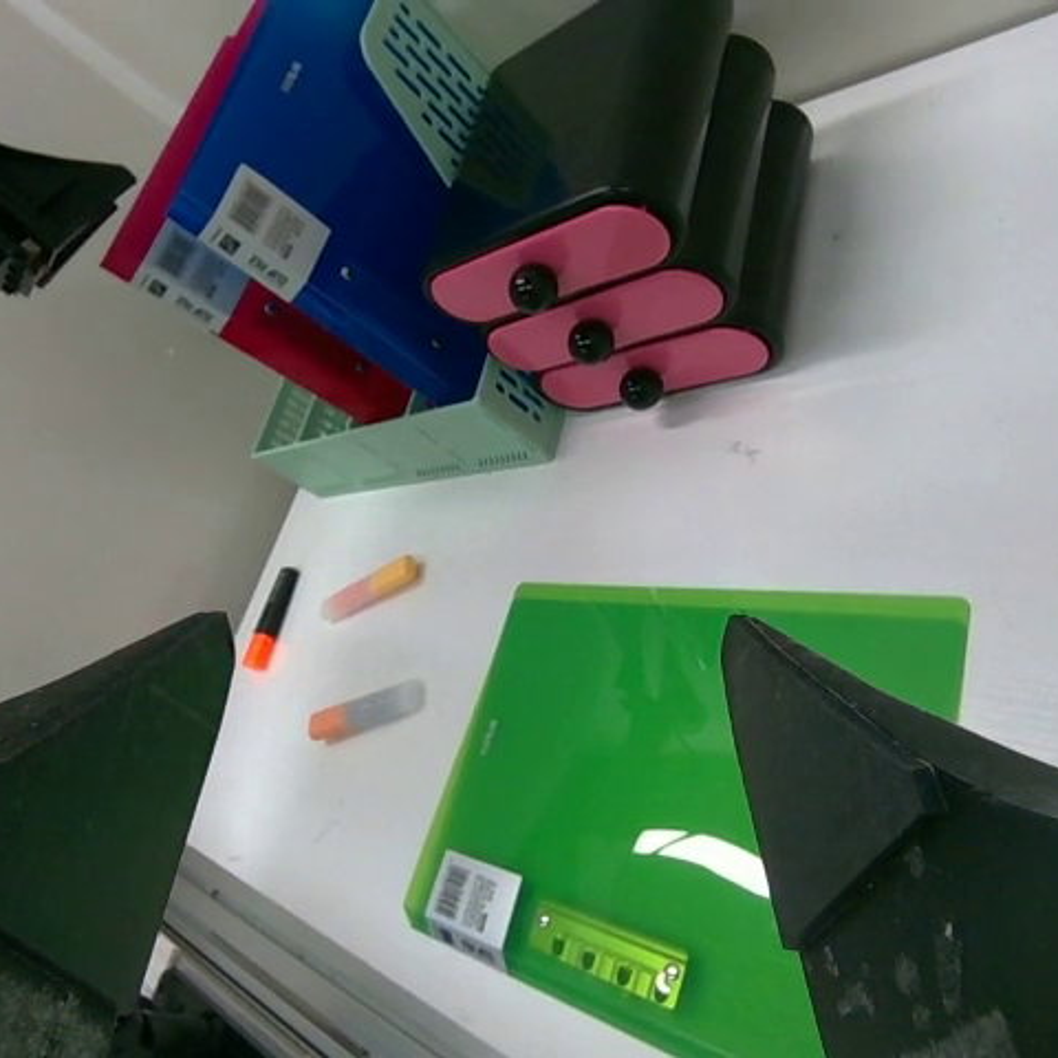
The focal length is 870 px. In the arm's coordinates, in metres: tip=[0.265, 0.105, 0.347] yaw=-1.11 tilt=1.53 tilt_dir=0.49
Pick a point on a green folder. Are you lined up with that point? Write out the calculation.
Green folder: at (708, 772)
Where the gripper would land if lowered vertically: (1025, 943)
Error right in the picture ~ -0.128 m
Error up in the picture ~ 0.102 m
Picture right, in the arm's axes = (cos(yaw), sin(yaw)) = (cos(-1.11), sin(-1.11)) = (0.445, -0.896)
Picture up, in the arm's axes = (-sin(yaw), cos(yaw)) = (0.896, 0.445)
Move = error right * picture right + error up * picture up = -0.128 * (0.445, -0.896) + 0.102 * (0.896, 0.445) = (0.034, 0.160) m
New position = tip + move = (0.265, 0.105) + (0.034, 0.160) = (0.299, 0.265) m
Distance to move = sqrt(0.034**2 + 0.160**2) = 0.164 m
Lined up (within 0.02 m)? 0.164 >= 0.02, so no
